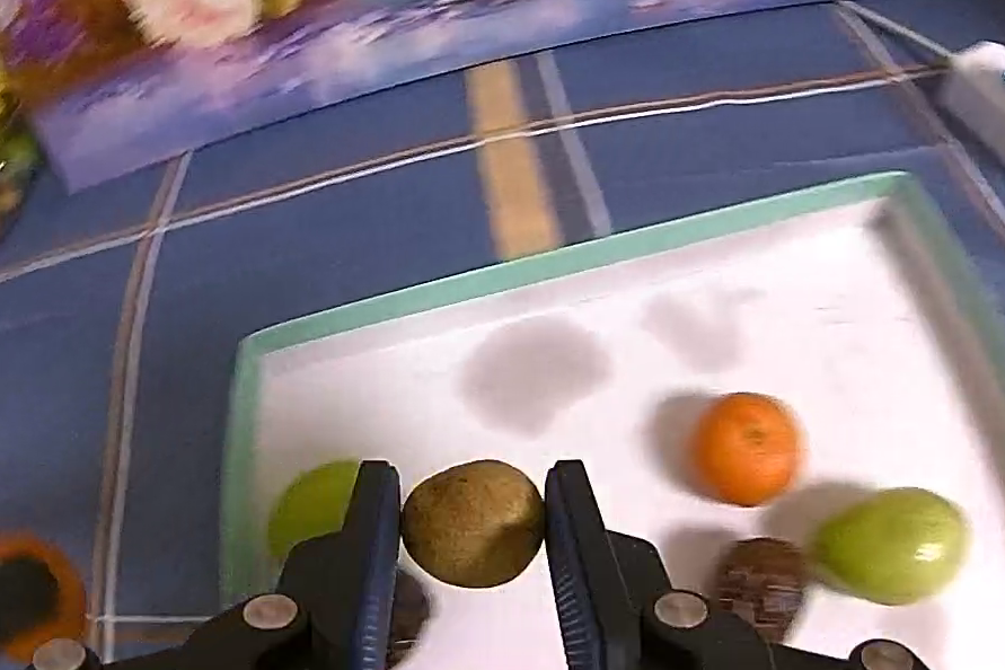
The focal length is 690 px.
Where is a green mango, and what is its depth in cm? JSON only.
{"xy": [313, 502], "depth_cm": 22.4}
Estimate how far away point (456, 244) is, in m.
0.313
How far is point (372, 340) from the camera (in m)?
0.286
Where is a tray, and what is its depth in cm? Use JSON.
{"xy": [895, 308], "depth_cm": 24.3}
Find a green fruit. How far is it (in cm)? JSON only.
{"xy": [895, 541], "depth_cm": 16.8}
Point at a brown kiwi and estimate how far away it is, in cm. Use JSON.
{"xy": [474, 520], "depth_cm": 11.2}
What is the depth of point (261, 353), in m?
0.281
